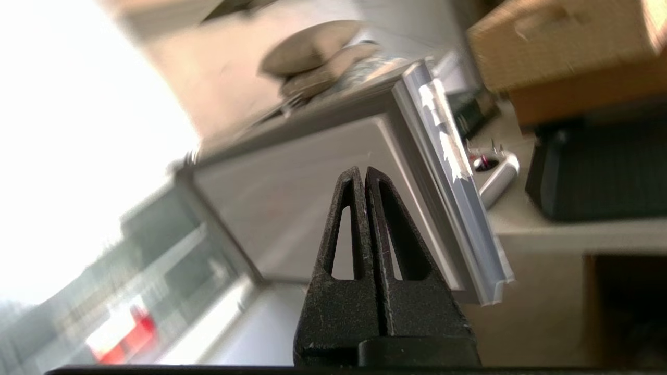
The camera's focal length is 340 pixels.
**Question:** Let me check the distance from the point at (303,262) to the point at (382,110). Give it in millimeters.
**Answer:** 395 mm

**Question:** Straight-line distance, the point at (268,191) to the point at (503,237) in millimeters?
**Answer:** 411 mm

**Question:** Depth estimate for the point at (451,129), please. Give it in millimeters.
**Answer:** 409 mm

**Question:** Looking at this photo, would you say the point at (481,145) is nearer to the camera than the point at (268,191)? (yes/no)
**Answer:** no

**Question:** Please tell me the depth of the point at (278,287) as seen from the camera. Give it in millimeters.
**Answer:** 857 mm

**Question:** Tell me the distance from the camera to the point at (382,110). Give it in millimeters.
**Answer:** 388 mm

